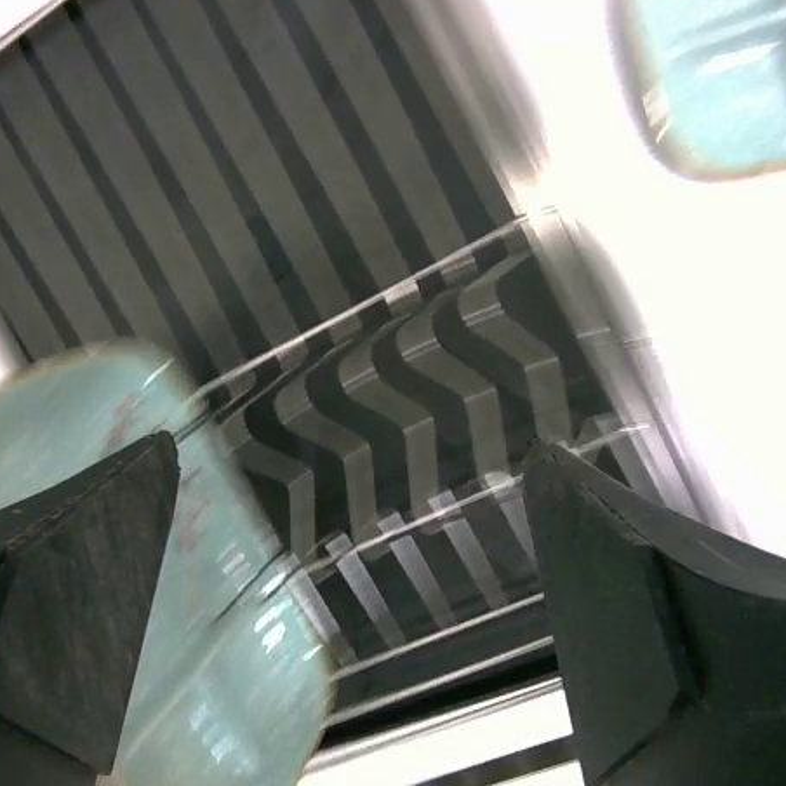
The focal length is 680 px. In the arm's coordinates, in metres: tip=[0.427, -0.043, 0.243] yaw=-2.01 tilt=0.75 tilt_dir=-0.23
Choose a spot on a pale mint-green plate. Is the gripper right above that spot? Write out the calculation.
Pale mint-green plate: at (228, 708)
Where the gripper would land: (436, 357)
Error right in the image: about -0.089 m
Error up in the image: about -0.156 m
Image right, in the arm's axes = (cos(yaw), sin(yaw)) = (cos(-2.01), sin(-2.01)) = (-0.425, -0.905)
Image up, in the arm's axes = (-sin(yaw), cos(yaw)) = (0.905, -0.425)
Move = error right * image right + error up * image up = -0.089 * (-0.425, -0.905) + (-0.156) * (0.905, -0.425) = (-0.103, 0.147) m
New position = tip + move = (0.427, -0.043) + (-0.103, 0.147) = (0.324, 0.104) m
Length of the move = sqrt((-0.103)^2 + 0.147^2) = 0.179 m
Lined up (within 0.02 m)? 0.179 >= 0.02, so no
